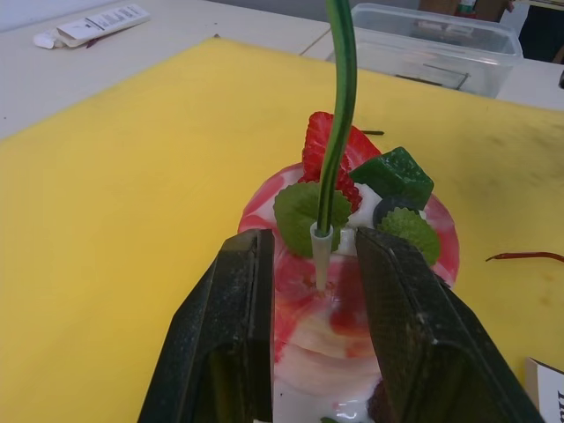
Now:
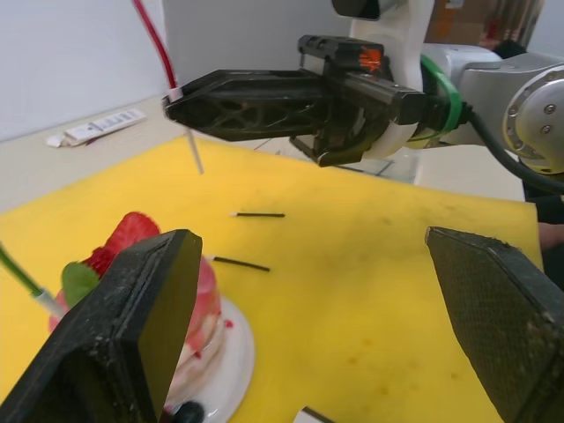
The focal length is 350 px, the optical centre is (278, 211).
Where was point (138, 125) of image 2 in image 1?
[145, 25]
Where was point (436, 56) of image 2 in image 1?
out of view
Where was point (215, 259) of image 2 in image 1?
hidden
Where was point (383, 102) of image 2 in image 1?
out of view
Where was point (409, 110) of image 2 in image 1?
out of view
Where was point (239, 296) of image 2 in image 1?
hidden
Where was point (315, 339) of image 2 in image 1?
[491, 278]
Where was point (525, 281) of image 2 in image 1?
on the gripper
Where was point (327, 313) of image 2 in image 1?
[490, 247]
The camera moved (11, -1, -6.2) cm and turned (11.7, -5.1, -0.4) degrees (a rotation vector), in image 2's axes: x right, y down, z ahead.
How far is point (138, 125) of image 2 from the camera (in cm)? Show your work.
In image 1: (145, 25)
Lens distortion: small
Without the rotation = (145, 25) rotated by (-11.7, 5.1, 0.4) degrees = (189, 112)
Shift in x = 189 - 138 = 51 px
Pixels from centre = 189 - 278 = -89 px
Depth = (focal length · move right - pixels from centre · move ahead) / shift = (350 · 11 - (-89) · (-6.2)) / 51 = (3850 - 551.8) / 51 = 3298.2 / 51 = 64.7 cm
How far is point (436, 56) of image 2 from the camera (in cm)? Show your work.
In image 1: out of view, so can't triangulate
Estimated depth ≈ 18.8 cm
